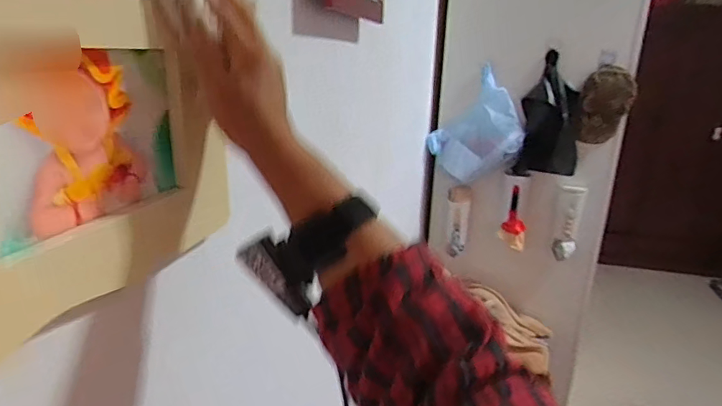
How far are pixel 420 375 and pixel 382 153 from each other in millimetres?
1765

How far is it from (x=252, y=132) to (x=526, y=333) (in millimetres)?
1836

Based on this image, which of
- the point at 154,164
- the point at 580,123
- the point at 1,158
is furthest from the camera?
the point at 580,123

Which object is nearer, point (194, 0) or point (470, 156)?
point (194, 0)

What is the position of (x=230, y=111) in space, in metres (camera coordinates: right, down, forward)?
(-0.091, -0.064, 0.329)

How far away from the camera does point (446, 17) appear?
1822 mm

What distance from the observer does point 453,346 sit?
0.29 meters

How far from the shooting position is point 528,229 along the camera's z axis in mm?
1889

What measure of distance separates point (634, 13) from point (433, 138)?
775mm

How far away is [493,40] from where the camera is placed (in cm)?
174.7

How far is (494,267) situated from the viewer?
77.73 inches

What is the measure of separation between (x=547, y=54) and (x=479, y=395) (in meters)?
1.72

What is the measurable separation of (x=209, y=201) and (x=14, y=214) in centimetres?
18.8

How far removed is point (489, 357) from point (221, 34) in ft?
0.91

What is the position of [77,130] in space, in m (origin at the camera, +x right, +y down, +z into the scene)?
(-0.170, -0.044, 0.282)

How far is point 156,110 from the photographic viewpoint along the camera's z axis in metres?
0.35

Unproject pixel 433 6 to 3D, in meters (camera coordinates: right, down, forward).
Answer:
(0.273, -0.743, 1.784)

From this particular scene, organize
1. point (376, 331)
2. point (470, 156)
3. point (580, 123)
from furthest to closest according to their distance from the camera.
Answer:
1. point (470, 156)
2. point (580, 123)
3. point (376, 331)

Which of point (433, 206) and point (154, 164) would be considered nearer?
point (154, 164)

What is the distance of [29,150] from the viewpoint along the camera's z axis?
0.25 m

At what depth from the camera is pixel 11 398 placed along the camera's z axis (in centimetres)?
25.2

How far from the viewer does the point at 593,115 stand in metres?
1.63

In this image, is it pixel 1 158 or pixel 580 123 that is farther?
pixel 580 123
